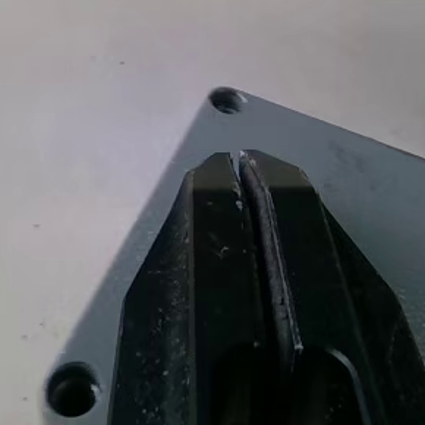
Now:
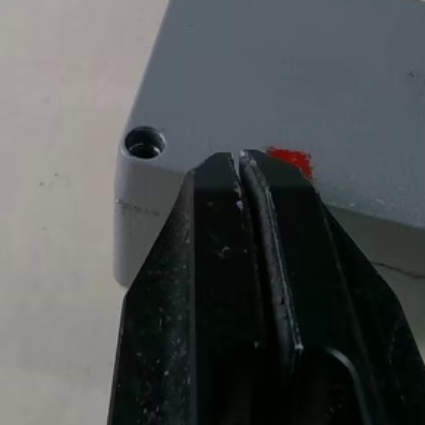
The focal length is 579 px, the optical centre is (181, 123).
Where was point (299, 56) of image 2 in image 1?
hidden
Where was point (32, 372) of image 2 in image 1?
out of view
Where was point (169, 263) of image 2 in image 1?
on the gripper
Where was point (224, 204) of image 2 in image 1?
on the gripper
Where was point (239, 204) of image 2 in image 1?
on the gripper
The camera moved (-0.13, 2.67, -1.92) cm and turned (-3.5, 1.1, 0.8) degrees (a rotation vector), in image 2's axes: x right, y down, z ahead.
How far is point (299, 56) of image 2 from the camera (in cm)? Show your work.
Same point in image 1: hidden, so can't triangulate
Depth: about 12.9 cm
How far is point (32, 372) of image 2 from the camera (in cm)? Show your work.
Same point in image 1: out of view, so can't triangulate
Depth: about 13.3 cm
